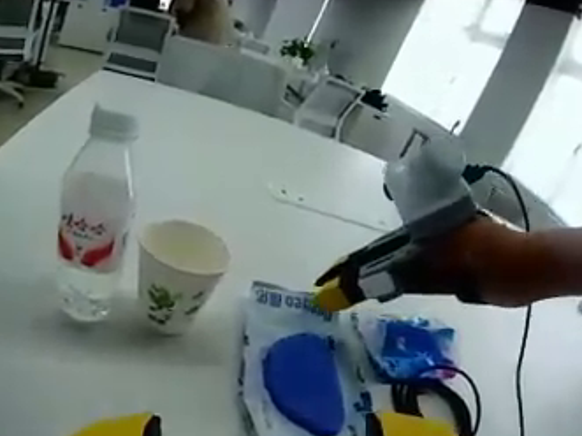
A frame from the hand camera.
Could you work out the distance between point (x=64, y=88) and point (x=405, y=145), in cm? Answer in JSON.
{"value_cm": 345.6}
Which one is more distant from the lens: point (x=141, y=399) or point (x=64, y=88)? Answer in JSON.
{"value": "point (x=64, y=88)"}
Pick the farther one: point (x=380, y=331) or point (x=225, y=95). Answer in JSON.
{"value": "point (x=225, y=95)"}
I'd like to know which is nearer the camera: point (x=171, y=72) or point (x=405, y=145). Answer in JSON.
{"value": "point (x=171, y=72)"}
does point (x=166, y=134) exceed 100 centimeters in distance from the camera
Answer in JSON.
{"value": false}
